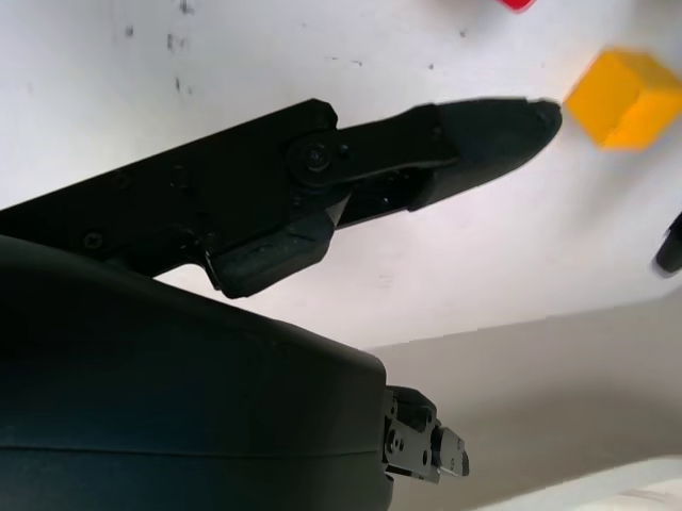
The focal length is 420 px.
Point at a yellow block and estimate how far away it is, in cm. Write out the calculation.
Position in the image: (623, 95)
Edge pixels: (591, 65), (660, 134)
Size in the image = √((660 − 591)² + (134 − 65)²) = 98 px
Real size ≈ 6.8 cm
Distance = focal length × real size / size in the image = 420 × 6.8 / 98 = 29.1 cm
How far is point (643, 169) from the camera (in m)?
0.43
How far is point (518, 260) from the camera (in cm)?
53.5
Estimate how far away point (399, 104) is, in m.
0.28
